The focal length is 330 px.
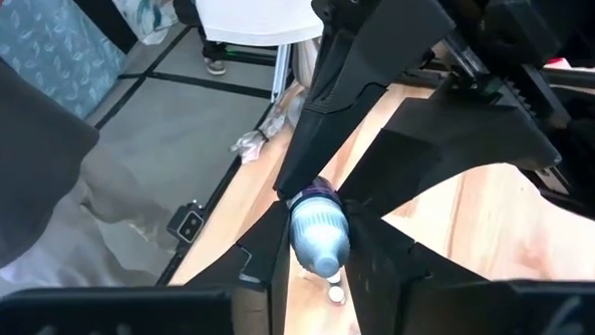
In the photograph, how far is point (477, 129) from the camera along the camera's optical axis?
0.103 metres

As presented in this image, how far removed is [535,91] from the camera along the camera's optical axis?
0.357ft

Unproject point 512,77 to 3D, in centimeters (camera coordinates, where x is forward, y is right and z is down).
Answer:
(11.0, 7.2, -3.0)

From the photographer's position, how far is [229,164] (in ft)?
2.066

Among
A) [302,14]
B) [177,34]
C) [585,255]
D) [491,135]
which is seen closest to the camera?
[491,135]

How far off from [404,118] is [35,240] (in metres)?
0.796

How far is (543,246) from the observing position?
1.458 ft

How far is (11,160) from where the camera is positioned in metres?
0.599

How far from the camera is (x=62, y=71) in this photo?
1.937m

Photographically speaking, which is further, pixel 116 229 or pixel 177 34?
pixel 177 34

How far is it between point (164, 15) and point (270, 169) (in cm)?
263.0

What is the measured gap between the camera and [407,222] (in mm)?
499

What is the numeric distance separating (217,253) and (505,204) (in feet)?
1.467

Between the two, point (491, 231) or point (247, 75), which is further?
point (247, 75)

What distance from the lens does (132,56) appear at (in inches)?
97.78

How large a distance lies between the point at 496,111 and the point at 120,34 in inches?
109.33

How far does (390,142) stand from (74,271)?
90.5cm

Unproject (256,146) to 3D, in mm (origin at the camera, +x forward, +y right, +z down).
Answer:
(603, -77, -38)

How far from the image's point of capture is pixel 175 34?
8.516 ft

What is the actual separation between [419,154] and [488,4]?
0.049 meters

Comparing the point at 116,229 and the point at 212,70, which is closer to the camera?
the point at 116,229

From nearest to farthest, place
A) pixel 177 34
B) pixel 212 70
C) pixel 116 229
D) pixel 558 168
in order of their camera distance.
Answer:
pixel 558 168
pixel 116 229
pixel 212 70
pixel 177 34

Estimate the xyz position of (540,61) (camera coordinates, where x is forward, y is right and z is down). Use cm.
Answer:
(9.6, 7.1, -3.1)
